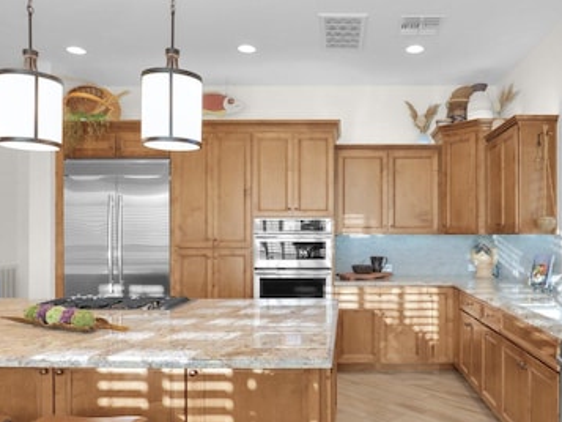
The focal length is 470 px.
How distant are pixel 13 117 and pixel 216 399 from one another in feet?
4.70

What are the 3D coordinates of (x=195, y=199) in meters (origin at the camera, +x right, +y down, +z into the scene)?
(-0.80, -0.11, 4.73)

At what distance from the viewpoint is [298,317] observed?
98.5 inches

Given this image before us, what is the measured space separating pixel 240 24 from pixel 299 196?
1.62m

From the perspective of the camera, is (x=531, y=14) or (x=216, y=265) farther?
(x=216, y=265)

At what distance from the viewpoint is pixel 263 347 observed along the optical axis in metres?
1.87

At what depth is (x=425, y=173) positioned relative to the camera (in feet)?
15.7

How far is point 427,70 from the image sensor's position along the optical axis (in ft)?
14.8

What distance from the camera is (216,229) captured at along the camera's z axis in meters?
4.68

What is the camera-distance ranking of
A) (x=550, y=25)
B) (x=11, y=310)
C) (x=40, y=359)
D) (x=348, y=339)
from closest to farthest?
(x=40, y=359) → (x=11, y=310) → (x=550, y=25) → (x=348, y=339)

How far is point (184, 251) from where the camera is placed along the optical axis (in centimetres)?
469

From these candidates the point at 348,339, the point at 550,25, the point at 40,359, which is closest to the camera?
the point at 40,359

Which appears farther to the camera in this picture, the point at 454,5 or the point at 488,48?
the point at 488,48

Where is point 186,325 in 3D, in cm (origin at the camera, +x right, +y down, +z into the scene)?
(-45, 56, 234)

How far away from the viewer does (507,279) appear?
441 centimetres

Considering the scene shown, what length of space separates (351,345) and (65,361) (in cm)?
306

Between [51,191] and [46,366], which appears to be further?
[51,191]

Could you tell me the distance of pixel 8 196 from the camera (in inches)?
270

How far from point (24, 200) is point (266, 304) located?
5.40 metres

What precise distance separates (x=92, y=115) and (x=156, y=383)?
3.31 m

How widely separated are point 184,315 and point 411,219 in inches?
114

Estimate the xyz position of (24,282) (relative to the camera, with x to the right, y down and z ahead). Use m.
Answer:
(-3.57, 1.03, 7.10)

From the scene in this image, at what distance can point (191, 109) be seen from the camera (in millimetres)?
2083
